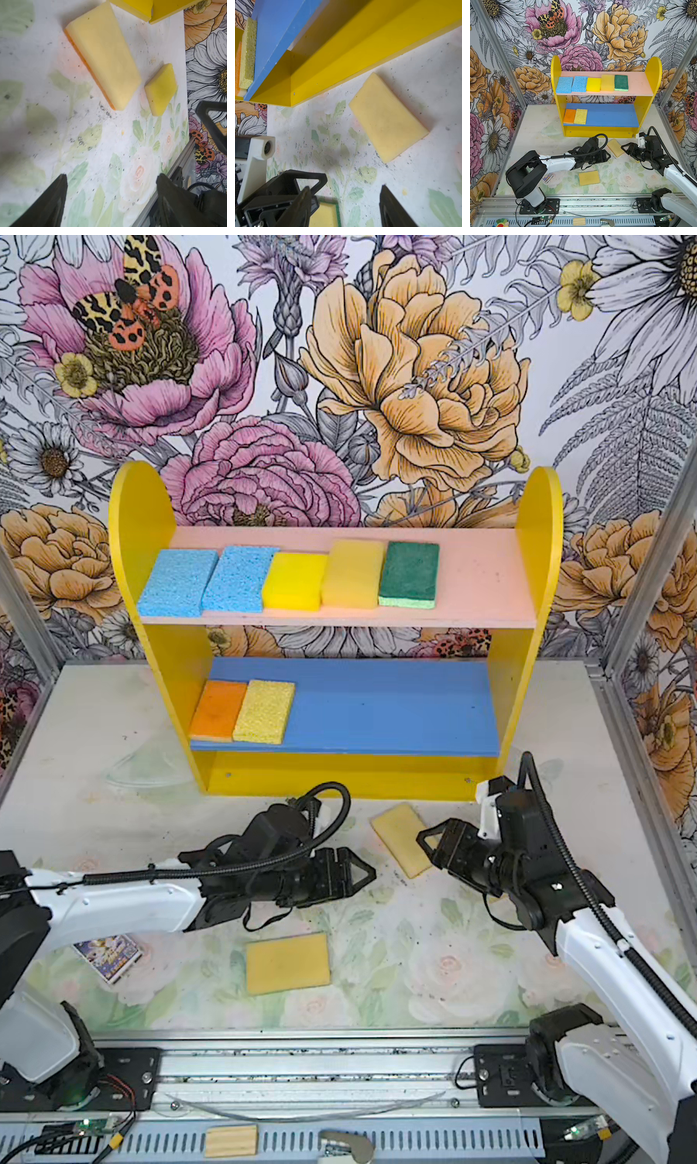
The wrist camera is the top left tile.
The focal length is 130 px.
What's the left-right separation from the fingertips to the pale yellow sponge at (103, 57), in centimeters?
It comes to 1.0 cm to the left.
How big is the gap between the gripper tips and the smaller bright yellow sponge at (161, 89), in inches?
My estimate: 9.0 in.
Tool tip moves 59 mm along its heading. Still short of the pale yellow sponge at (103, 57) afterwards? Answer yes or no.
yes
